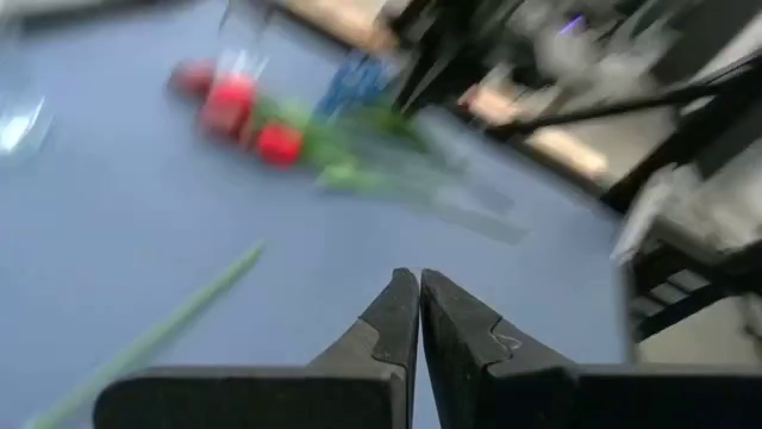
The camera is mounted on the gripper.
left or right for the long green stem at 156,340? Aligning the TCP with the long green stem at 156,340 requires a shift to the left.
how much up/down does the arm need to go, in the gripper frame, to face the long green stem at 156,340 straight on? In the gripper's frame, the long green stem at 156,340 sits relative to its pointing line, up or down, at 10.4 cm down.
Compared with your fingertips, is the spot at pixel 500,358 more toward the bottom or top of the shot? The spot at pixel 500,358 is closer to the bottom edge than the fingertips.
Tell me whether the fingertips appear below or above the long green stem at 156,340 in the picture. In the picture, the fingertips are above the long green stem at 156,340.
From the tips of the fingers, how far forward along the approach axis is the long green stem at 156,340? The approach-axis offset between the TCP and the long green stem at 156,340 is 11.0 cm.
